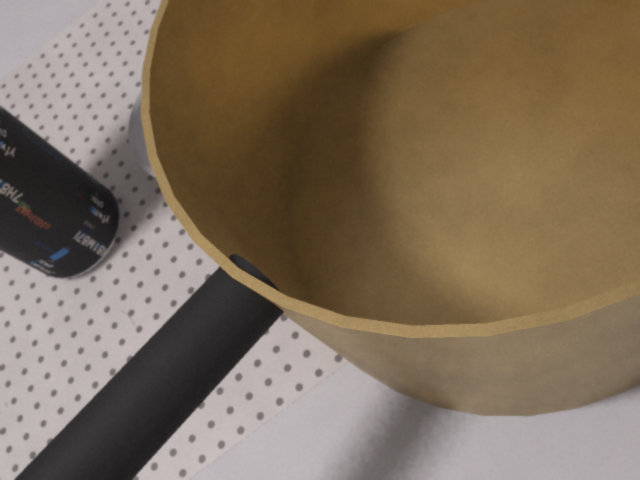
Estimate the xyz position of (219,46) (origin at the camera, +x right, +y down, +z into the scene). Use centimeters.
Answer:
(-3.8, -7.3, 27.3)

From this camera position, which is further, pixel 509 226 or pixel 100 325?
pixel 100 325

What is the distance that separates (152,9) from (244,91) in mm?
162

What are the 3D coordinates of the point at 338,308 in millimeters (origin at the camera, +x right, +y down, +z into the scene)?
(8, 28, 301)

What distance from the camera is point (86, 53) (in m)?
0.425

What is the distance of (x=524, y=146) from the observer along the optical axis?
0.301m

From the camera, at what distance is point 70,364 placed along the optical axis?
34.0cm

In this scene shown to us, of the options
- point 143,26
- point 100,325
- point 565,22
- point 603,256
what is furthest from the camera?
point 143,26

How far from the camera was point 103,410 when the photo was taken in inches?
7.05

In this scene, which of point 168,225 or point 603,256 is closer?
point 603,256

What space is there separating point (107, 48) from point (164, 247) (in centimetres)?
14.3

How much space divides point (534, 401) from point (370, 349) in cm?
7.6

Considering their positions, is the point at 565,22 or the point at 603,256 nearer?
the point at 603,256

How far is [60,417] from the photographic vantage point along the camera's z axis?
33.0cm

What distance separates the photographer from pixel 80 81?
1.367 feet

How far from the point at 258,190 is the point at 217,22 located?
6.9 centimetres

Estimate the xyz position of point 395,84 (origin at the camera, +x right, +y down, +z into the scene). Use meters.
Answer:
(0.035, -0.072, 0.336)

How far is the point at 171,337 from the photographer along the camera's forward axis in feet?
0.611

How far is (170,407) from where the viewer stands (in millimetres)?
182

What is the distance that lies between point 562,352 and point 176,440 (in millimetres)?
182

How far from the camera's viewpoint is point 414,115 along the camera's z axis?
1.069 ft

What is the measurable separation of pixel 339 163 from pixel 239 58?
0.070 meters

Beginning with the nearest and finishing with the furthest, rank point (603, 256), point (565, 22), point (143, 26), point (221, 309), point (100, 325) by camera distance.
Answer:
point (221, 309) → point (603, 256) → point (565, 22) → point (100, 325) → point (143, 26)
